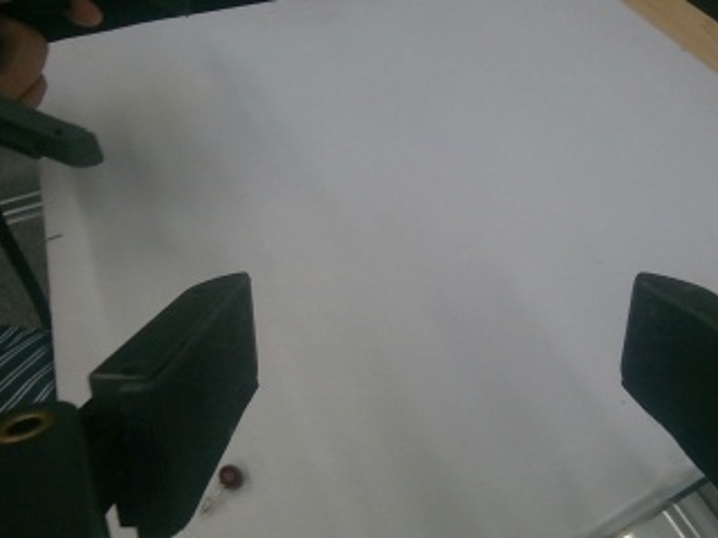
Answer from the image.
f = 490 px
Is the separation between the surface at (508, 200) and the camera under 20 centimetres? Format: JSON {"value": false}
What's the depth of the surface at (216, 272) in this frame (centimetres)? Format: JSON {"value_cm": 27.9}
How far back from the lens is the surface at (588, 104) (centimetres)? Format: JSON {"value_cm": 36.0}
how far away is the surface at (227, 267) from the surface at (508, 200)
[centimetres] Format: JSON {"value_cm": 17.6}
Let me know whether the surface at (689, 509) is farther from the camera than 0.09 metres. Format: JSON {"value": true}
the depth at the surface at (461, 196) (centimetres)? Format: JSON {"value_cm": 30.9}
